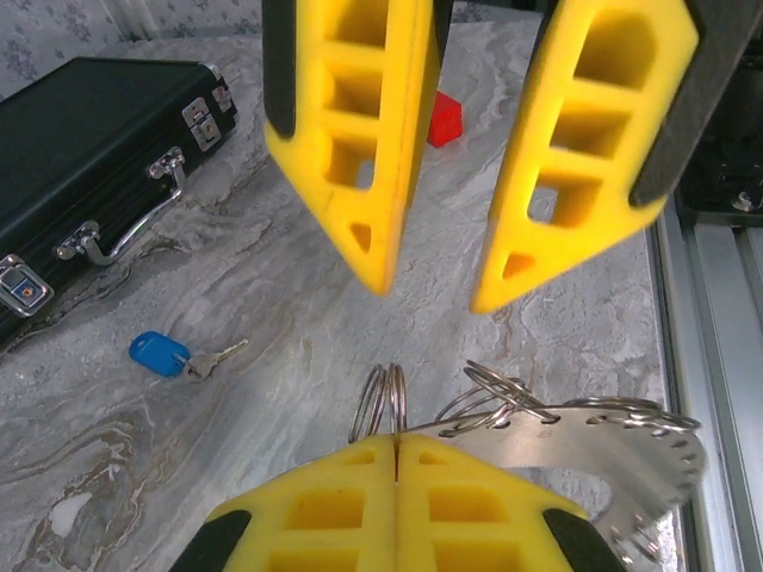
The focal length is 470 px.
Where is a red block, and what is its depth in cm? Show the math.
Pixel: (446, 125)
Opposite edges: (442, 145), (452, 99)
Span in the image = √((452 - 442)² + (145 - 99)²) = 47 px
Actual span ≈ 3.8 cm
Distance = focal length · actual span / span in the image = 470 · 3.8 / 47 = 38.0 cm
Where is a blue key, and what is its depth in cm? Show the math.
Pixel: (157, 352)
Opposite edges: (150, 370), (166, 337)
Span in the image = √((166 - 150)² + (370 - 337)²) = 37 px
Actual span ≈ 2.3 cm
Distance = focal length · actual span / span in the image = 470 · 2.3 / 37 = 29.2 cm
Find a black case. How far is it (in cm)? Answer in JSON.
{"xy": [104, 137], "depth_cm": 35.6}
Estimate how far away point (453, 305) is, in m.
0.29
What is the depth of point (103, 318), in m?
0.33
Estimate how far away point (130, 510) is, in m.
0.24
